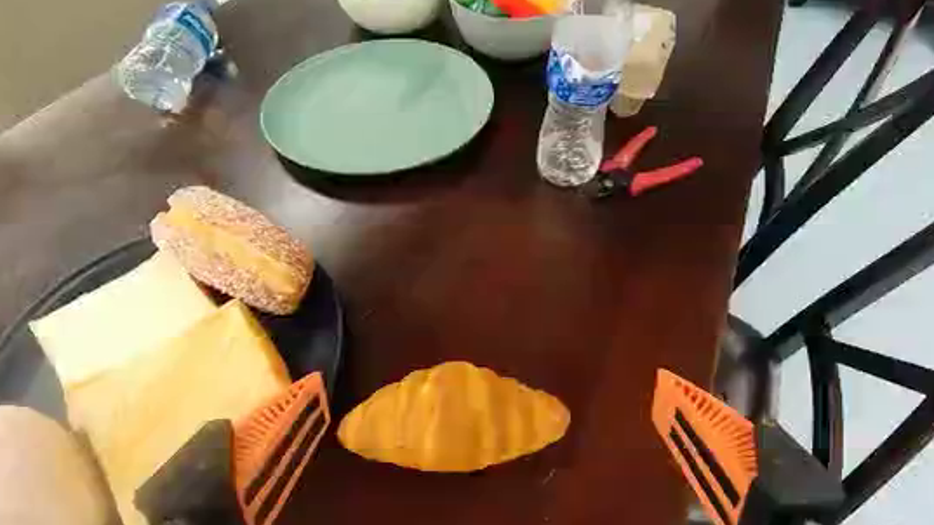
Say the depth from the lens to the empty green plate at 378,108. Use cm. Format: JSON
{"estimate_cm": 47.4}
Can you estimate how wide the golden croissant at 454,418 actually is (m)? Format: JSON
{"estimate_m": 0.064}
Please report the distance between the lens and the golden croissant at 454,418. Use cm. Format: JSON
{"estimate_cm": 24.3}
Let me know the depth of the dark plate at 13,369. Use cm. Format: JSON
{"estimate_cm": 28.6}
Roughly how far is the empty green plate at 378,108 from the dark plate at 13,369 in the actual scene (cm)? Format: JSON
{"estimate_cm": 39.0}
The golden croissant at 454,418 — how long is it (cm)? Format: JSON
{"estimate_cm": 14.0}
